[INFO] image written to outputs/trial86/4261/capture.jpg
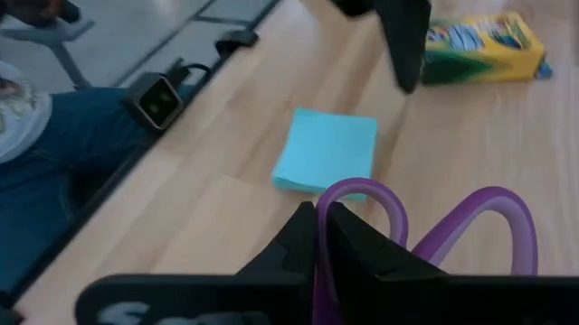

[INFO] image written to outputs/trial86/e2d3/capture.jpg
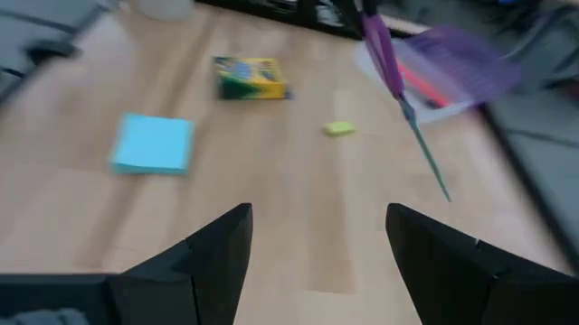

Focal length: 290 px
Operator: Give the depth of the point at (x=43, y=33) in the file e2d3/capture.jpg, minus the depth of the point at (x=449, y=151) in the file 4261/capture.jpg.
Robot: 7.6 in.
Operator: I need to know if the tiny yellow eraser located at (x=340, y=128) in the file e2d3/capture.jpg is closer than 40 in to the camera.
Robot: Yes.
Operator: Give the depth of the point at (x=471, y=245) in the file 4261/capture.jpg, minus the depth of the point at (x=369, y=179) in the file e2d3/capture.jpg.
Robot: -7.9 in.
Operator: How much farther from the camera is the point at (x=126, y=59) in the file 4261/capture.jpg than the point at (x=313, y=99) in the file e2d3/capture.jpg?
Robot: 60.5 in.
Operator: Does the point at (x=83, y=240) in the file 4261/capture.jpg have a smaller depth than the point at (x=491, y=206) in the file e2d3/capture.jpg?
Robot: Yes.
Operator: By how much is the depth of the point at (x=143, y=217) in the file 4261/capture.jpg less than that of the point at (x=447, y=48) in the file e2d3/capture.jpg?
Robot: 15.7 in.
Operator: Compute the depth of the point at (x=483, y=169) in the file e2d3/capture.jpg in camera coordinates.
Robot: About 18.3 in.
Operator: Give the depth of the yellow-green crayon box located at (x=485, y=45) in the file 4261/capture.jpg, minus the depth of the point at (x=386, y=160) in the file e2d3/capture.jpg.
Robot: -6.3 in.
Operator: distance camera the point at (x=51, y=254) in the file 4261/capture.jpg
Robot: About 9.9 in.
